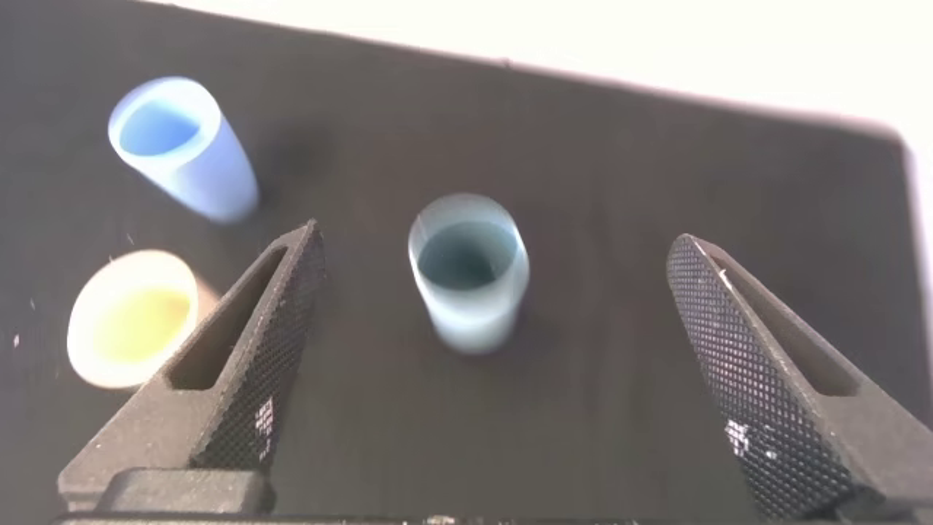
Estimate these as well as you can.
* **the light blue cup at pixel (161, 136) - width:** 7.8 centimetres
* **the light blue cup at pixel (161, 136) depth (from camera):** 38.3 centimetres
